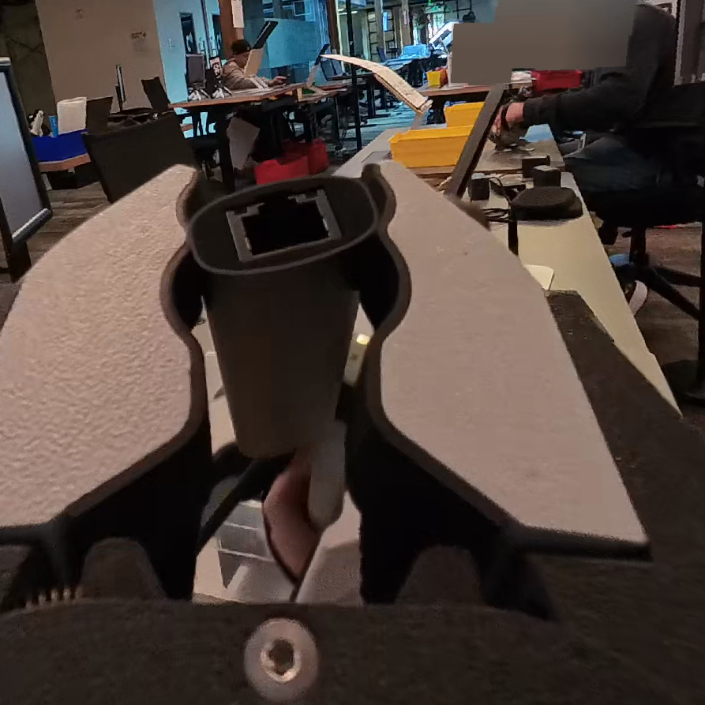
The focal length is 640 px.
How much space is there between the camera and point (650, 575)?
69mm

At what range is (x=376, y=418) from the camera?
0.253 feet

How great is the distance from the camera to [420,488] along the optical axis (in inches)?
2.91

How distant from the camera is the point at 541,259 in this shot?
125.8 centimetres

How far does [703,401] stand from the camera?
2.02 meters

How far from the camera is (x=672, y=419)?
0.08 metres

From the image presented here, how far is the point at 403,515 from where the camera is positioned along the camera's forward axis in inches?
3.06

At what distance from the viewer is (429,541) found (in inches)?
3.03
